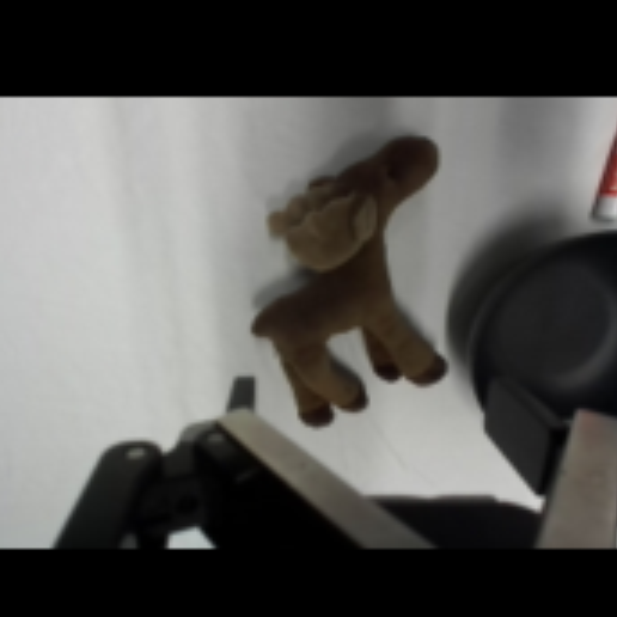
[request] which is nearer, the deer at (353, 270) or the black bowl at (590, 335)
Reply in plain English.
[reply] Measured from the camera, the closer of the deer at (353, 270) and the black bowl at (590, 335) is the deer.
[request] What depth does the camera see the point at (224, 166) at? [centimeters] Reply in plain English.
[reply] Relative to the camera, the point at (224, 166) sits at a depth of 35cm.
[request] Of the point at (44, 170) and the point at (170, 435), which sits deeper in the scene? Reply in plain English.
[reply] Between the point at (170, 435) and the point at (44, 170), the one that lies farther from the camera is the point at (170, 435).
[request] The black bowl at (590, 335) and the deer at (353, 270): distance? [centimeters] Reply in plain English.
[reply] The segment joining the black bowl at (590, 335) and the deer at (353, 270) has a length of 22cm.
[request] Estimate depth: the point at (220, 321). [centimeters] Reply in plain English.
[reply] Relative to the camera, the point at (220, 321) sits at a depth of 38cm.
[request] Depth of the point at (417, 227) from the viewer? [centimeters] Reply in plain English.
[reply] In camera coordinates, the point at (417, 227) has a depth of 36cm.
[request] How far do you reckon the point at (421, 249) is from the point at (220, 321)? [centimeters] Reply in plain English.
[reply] The distance from the point at (421, 249) to the point at (220, 321) is 18cm.
